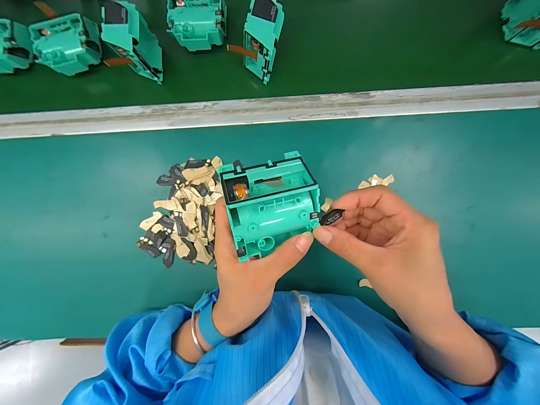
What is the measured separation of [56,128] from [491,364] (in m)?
0.591

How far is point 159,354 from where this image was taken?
22.5cm

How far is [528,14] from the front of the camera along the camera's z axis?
302 millimetres

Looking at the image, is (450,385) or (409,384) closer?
(409,384)

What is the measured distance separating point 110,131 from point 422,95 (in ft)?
1.502

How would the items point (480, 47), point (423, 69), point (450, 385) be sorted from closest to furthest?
1. point (450, 385)
2. point (480, 47)
3. point (423, 69)

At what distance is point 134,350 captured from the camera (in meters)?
0.248

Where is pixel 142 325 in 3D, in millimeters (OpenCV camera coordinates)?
(-151, 145, 274)

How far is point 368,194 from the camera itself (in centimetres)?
19.2

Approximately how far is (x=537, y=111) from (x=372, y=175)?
0.248 m

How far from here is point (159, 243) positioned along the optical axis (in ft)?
1.097

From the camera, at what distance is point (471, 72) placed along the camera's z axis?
0.398 m

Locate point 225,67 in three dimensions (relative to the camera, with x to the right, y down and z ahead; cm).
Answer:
(-6.8, -20.4, 35.3)

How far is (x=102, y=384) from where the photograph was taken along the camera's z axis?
0.764 ft

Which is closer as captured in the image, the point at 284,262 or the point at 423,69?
the point at 284,262

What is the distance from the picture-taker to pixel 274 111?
13.23 inches

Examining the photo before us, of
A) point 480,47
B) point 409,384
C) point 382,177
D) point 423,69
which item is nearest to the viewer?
point 409,384

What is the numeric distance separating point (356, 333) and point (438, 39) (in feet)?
1.784

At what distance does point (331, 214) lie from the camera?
0.205m

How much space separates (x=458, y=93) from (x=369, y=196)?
273 millimetres

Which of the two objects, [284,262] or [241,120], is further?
[241,120]

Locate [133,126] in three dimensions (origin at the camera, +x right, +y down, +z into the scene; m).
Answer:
(-0.203, -0.113, 0.345)

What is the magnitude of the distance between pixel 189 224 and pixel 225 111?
0.171m
